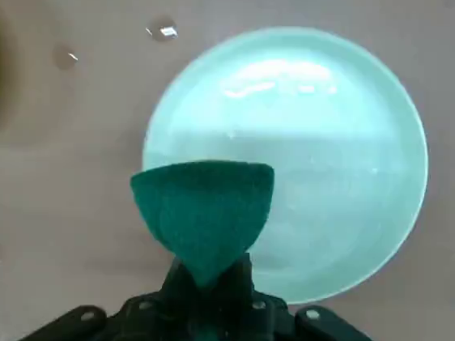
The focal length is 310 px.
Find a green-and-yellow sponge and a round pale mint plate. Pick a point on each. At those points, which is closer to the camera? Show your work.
Green-and-yellow sponge: pixel (206, 206), depth ≈ 13.4 cm
Round pale mint plate: pixel (350, 176), depth ≈ 21.8 cm
Depths: 13.4 < 21.8
Closer: green-and-yellow sponge
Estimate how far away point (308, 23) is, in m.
0.20
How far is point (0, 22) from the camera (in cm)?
21.8
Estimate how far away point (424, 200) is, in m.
0.22
